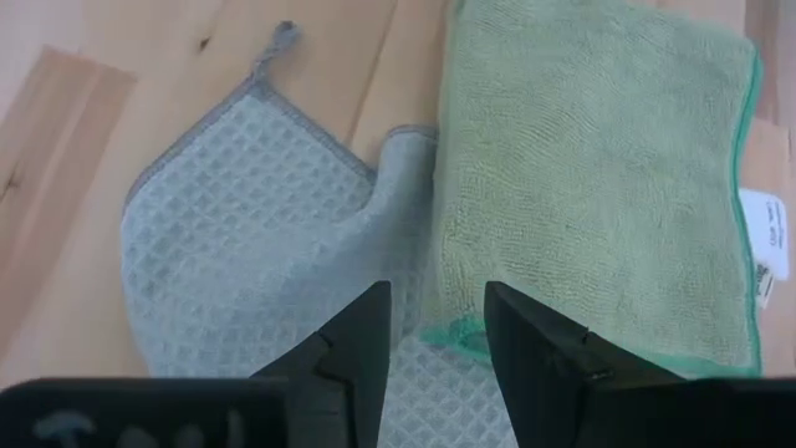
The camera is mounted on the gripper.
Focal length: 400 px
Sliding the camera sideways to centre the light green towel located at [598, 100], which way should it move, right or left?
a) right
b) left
a) right
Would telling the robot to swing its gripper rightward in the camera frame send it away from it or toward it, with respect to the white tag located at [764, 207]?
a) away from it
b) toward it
b) toward it
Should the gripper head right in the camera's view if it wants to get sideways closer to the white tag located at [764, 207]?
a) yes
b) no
a) yes
